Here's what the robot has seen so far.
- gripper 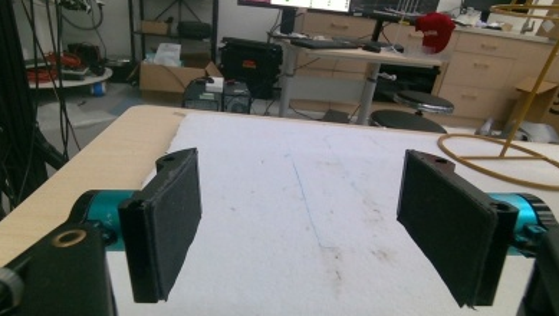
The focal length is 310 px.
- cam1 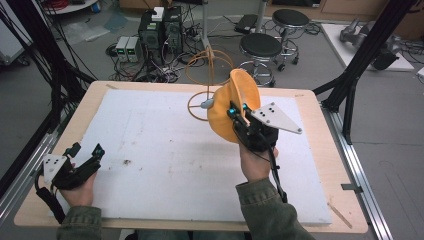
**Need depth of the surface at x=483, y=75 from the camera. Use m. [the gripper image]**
2.77 m.

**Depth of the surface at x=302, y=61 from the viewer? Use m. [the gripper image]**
2.60 m.

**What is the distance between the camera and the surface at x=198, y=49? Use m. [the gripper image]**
2.86 m.

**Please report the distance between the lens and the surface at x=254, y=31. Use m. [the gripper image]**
2.99 m.

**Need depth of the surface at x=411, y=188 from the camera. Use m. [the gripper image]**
0.11 m.

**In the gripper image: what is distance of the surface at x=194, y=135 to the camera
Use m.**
0.36 m.

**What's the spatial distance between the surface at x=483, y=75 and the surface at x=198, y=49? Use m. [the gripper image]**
2.56 m.

